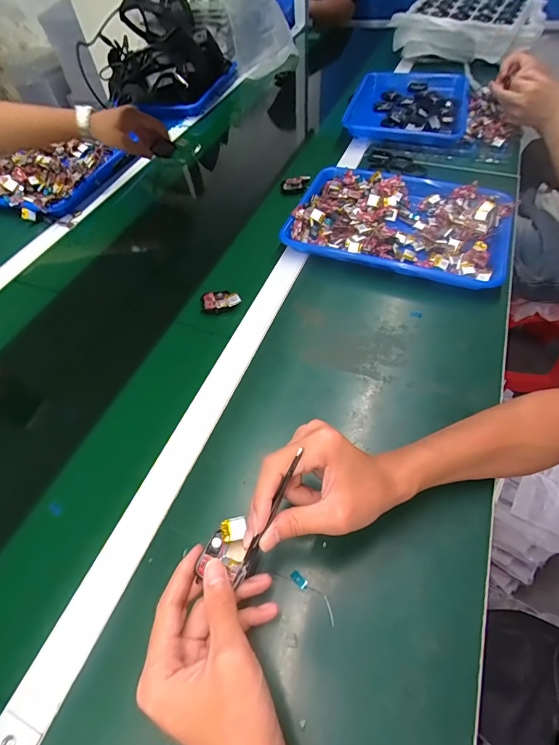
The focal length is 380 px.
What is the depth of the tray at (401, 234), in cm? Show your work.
Endpoints: (299, 203), (509, 249)
Actual size: about 35.5 cm
Size in pixels = sqrt((509 - 299)^2 + (249 - 203)^2) = 215 px
Distance from the camera = focal length * actual size / size in pixels = 380 * 35.5 / 215 = 62.7 cm
